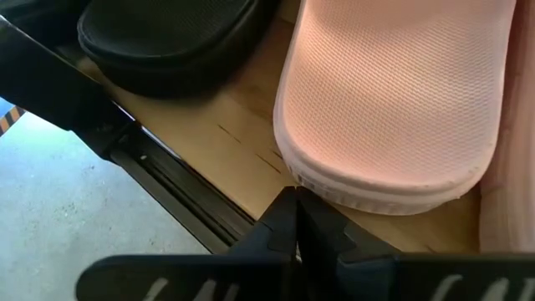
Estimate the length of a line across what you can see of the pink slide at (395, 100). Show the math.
Real size ~ 7.4 cm
Opposite edges: (279, 85), (500, 114)
Size in pixels = sqrt((500 - 279)**2 + (114 - 85)**2) = 223 px
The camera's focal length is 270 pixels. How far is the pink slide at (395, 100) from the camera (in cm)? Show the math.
Distance from the camera = focal length * real size / size in pixels = 270 * 7.4 / 223 = 9.0 cm
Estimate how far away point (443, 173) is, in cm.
8.3
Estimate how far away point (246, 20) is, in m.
0.128
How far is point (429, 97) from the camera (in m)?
0.093
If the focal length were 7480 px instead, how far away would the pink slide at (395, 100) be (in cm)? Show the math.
Distance from the camera = focal length * real size / size in pixels = 7480 * 7.4 / 223 = 248.2 cm
